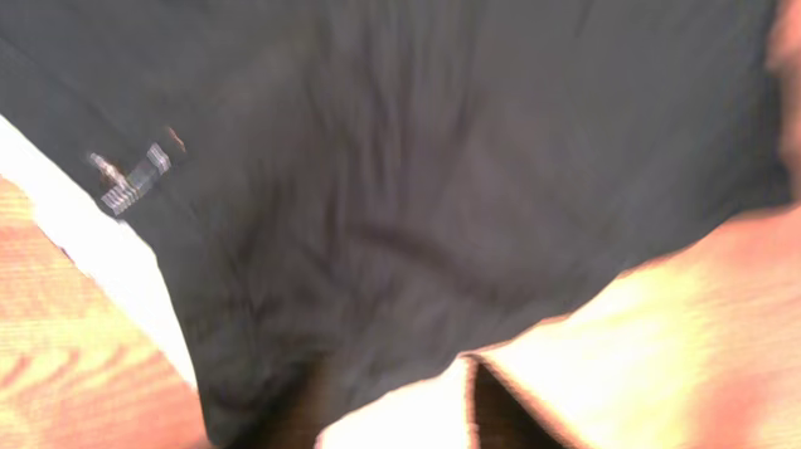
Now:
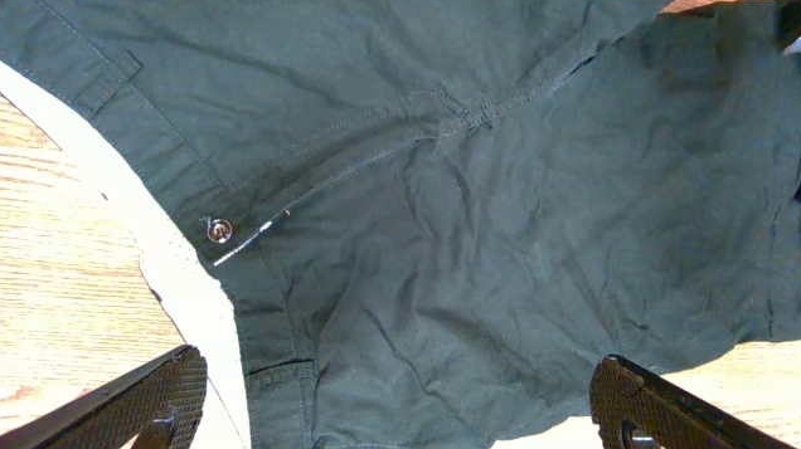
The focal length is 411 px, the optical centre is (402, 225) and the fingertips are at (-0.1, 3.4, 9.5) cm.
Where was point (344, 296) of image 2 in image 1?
[263, 230]
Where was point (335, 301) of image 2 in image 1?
[255, 236]
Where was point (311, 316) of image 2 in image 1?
[237, 253]
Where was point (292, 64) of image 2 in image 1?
out of view
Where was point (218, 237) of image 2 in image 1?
[111, 182]
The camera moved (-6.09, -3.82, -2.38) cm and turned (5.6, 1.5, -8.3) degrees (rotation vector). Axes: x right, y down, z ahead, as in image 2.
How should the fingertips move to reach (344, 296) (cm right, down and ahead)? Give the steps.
In image 1: (263, 230)
Lens distortion: small
Without the rotation = (263, 230) rotated by (-5.6, -1.5, 8.3) degrees = (248, 249)
Parallax in x = 248 − 344 = -96 px
Pixels from centre = 248 − 402 = -154 px
Depth = (focal length × move right − pixels from centre × move ahead) ÷ parallax = (411 × (-6.09) − (-154) × (-2.38)) ÷ (-96) = (-2502.99 − 366.52) ÷ (-96) = -2869.51 ÷ (-96) = 29.9 cm
Right of the camera = (x − centre x) × depth ÷ focal length = (344 − 402) × 29.9 ÷ 411 = -4.2 cm
Down from the camera = (y − centre y) × depth ÷ focal length = (296 − 225) × 29.9 ÷ 411 = 5.2 cm
From the fingertips = (right, down, depth) − fingertips = (-4.2, 5.2, 29.9) − (-0.1, 3.4, 9.5) = (-4.1, 1.8, 20.4) cm
Between the fingers? no
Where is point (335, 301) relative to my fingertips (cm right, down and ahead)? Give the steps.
In image 1: (255, 236)
Lens distortion: small
Without the rotation = (255, 236) rotated by (-5.6, -1.5, 8.3) degrees = (239, 254)
Parallax in x = 239 − 335 = -96 px
Pixels from centre = 239 − 402 = -163 px
Depth = (focal length × move right − pixels from centre × move ahead) ÷ parallax = (411 × (-6.09) − (-163) × (-2.38)) ÷ (-96) = (-2502.99 − 387.94) ÷ (-96) = -2890.93 ÷ (-96) = 30.1 cm
Right of the camera = (x − centre x) × depth ÷ focal length = (335 − 402) × 30.1 ÷ 411 = -4.9 cm
Down from the camera = (y − centre y) × depth ÷ focal length = (301 − 225) × 30.1 ÷ 411 = 5.6 cm
From the fingertips = (right, down, depth) − fingertips = (-4.9, 5.6, 30.1) − (-0.1, 3.4, 9.5) = (-4.8, 2.2, 20.6) cm
Between the fingers? no
